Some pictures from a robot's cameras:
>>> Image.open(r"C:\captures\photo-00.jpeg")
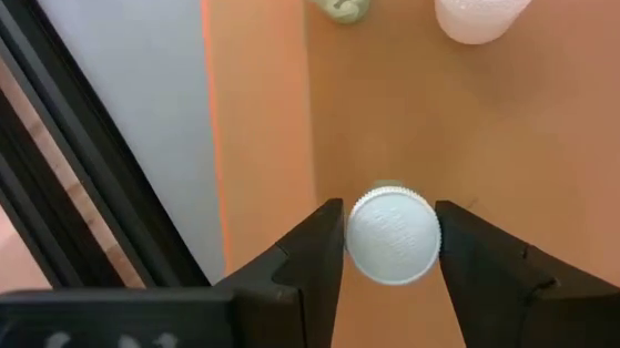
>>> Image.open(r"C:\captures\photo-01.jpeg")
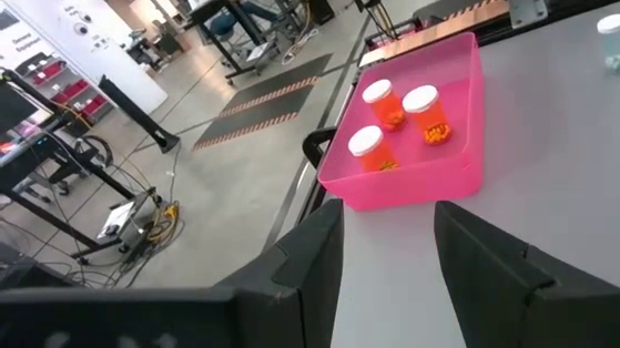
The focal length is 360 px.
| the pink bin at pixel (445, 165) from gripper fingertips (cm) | 26 |
